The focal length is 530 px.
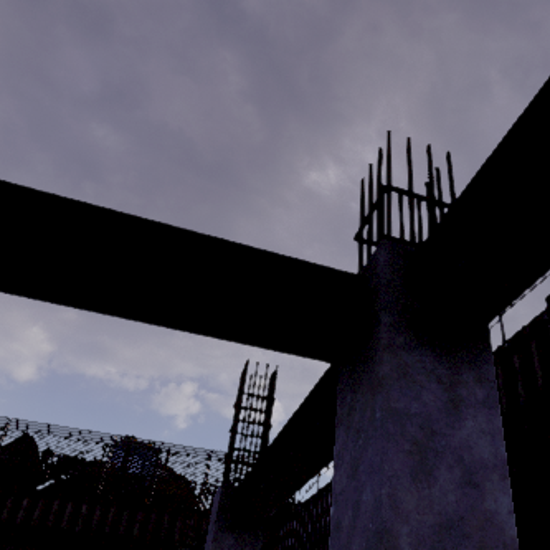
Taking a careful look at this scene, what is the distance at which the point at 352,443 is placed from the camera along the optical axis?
242 cm

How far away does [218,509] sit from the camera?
256 inches

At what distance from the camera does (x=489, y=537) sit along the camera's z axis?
6.41 ft

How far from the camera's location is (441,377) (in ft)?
7.69

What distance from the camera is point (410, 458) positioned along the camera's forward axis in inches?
81.7

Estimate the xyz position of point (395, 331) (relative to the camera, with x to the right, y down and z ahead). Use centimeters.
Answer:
(59, 28, 243)

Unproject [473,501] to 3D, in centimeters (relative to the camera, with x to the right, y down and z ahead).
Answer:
(83, 94, 203)

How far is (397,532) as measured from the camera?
6.21 ft

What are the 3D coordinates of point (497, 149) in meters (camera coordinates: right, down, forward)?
(0.90, -0.48, 2.01)

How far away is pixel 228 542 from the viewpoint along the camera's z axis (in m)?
6.31

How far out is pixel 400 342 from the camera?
240cm

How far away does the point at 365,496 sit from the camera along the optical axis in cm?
211
